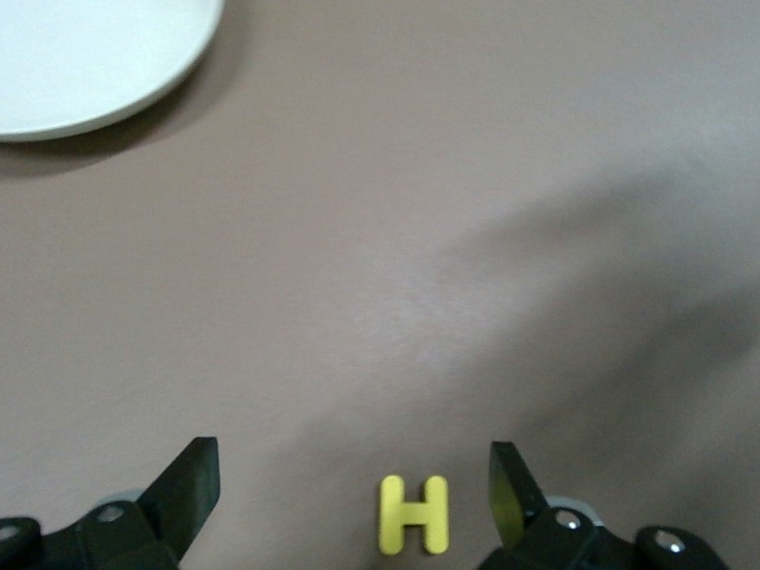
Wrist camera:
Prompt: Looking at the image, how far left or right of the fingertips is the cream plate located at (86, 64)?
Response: Something like 155 mm left.

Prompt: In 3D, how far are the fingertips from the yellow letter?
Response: Looks like 54 mm.

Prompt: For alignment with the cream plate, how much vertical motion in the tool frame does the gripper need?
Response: Just 179 mm up.

